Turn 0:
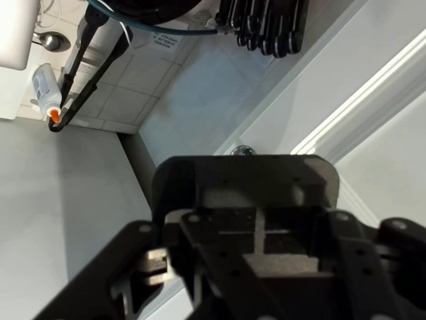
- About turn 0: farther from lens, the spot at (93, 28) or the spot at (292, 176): spot at (93, 28)
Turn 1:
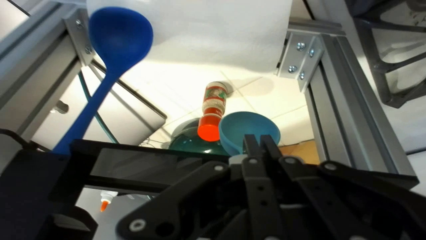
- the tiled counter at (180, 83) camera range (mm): 490
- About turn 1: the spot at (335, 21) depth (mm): 374
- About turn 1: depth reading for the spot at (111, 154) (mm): 205
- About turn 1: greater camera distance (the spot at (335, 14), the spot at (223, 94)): spot at (223, 94)
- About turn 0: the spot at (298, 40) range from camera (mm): 516
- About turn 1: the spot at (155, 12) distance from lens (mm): 338
